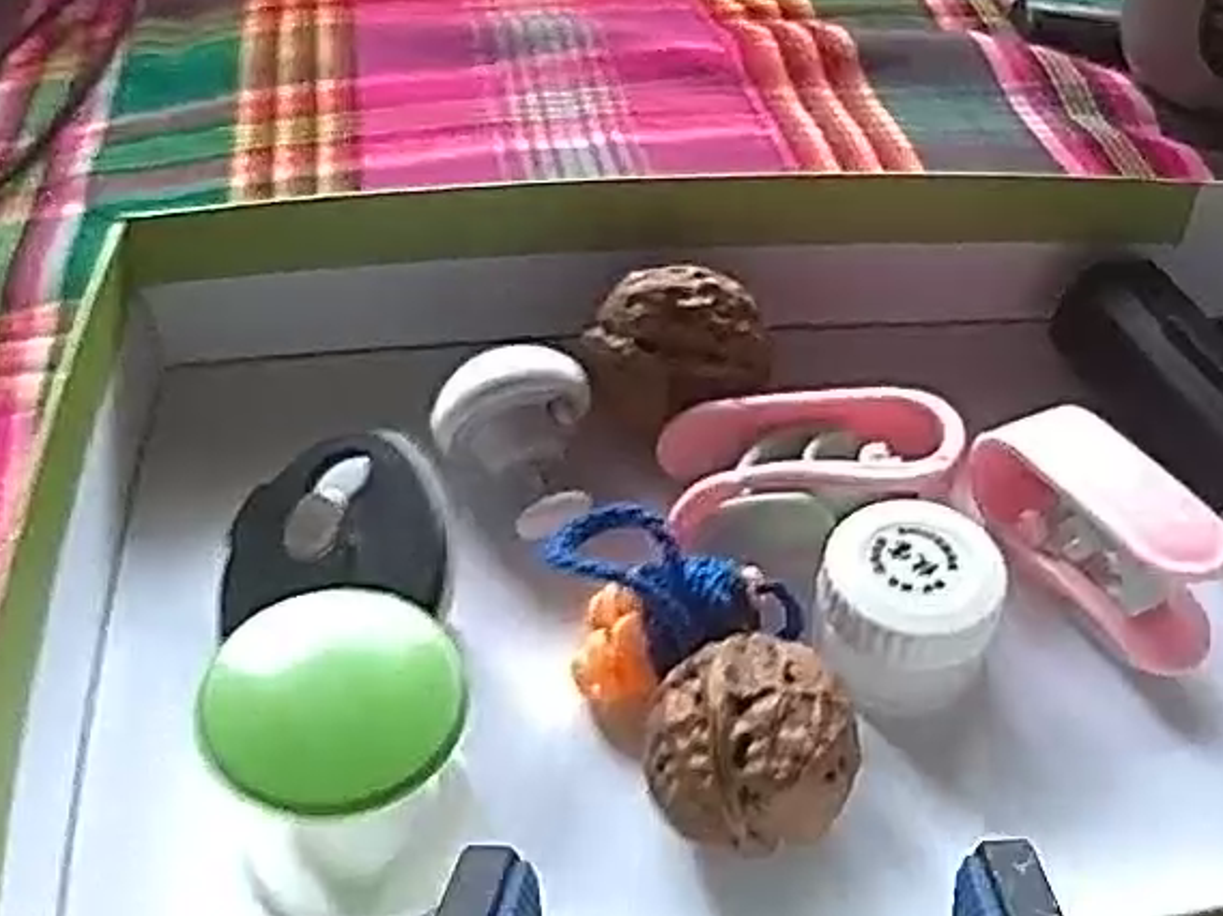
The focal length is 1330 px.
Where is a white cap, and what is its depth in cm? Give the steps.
Location: (912, 605)
Opposite edges: (874, 719), (935, 504)
Apparent span = √((935 - 874)² + (719 - 504)²) = 223 px
True span ≈ 3.3 cm
Depth = focal length · true span / apparent span = 1330 · 3.3 / 223 = 19.7 cm
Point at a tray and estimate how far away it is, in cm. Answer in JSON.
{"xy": [33, 674], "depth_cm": 16.0}
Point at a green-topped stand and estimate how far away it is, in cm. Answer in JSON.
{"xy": [329, 738], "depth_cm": 14.7}
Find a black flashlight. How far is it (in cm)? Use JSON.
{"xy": [1209, 418], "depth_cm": 21.7}
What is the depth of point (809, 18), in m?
0.355
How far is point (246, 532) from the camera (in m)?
0.193
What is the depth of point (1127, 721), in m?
0.197
